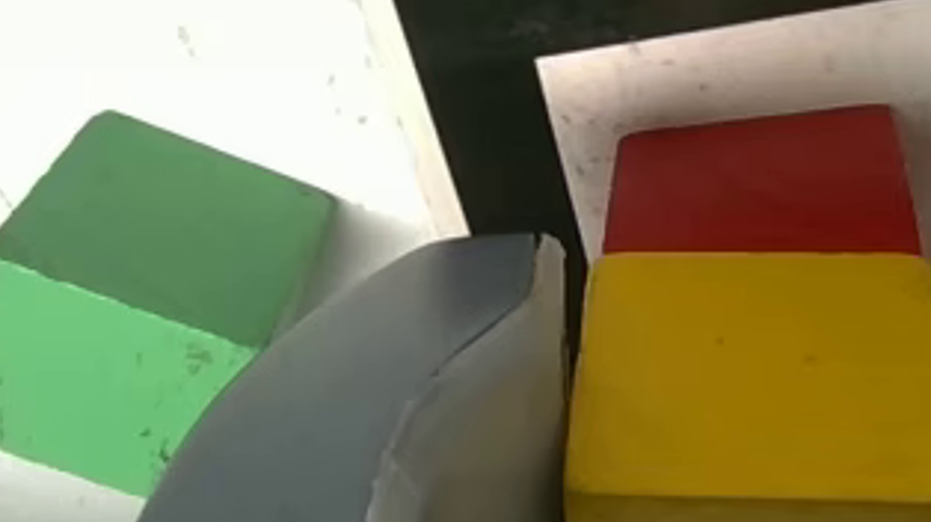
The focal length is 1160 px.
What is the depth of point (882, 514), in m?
0.11
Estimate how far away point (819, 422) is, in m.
0.12
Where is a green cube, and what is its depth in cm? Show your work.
Pixel: (152, 262)
Edges: (68, 469), (192, 144)
Span in pixels = √((192 − 68)² + (469 − 144)²) = 348 px
Actual span ≈ 5.4 cm
Depth = focal length × actual span / span in pixels = 1160 × 5.4 / 348 = 18.0 cm
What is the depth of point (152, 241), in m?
0.17
